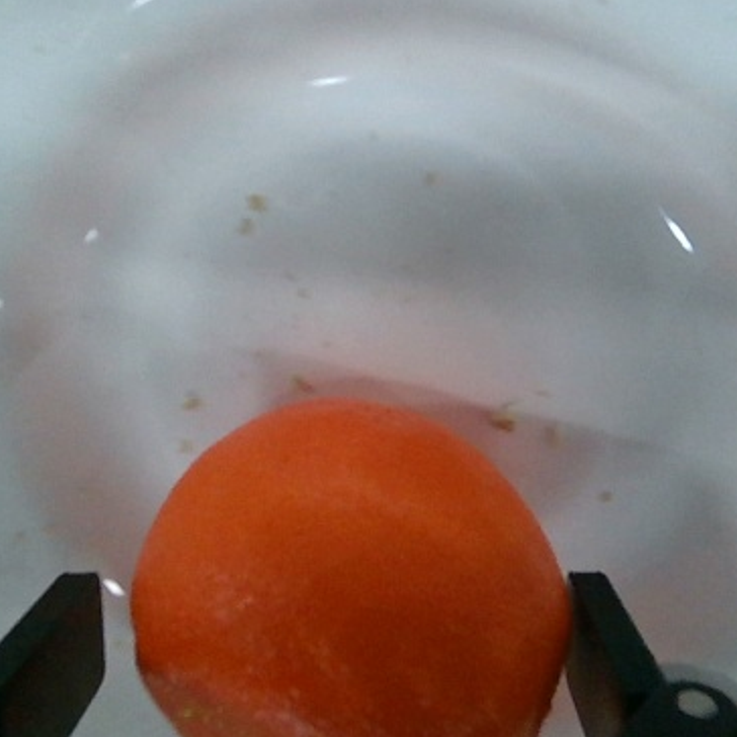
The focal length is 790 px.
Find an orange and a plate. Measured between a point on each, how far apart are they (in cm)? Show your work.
Orange: pixel (349, 592), depth ≈ 12.1 cm
Plate: pixel (578, 130), depth ≈ 13.5 cm
Gap across the image ≈ 8.4 cm
Depth gap = 13.5 - 12.1 = 1.4 cm
Straight-line distance = √(gap across the image² + depth gap²) = √(8.4² + 1.4²) = 8.5 cm
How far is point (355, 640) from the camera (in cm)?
11.9
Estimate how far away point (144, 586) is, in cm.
13.1
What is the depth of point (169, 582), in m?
0.128
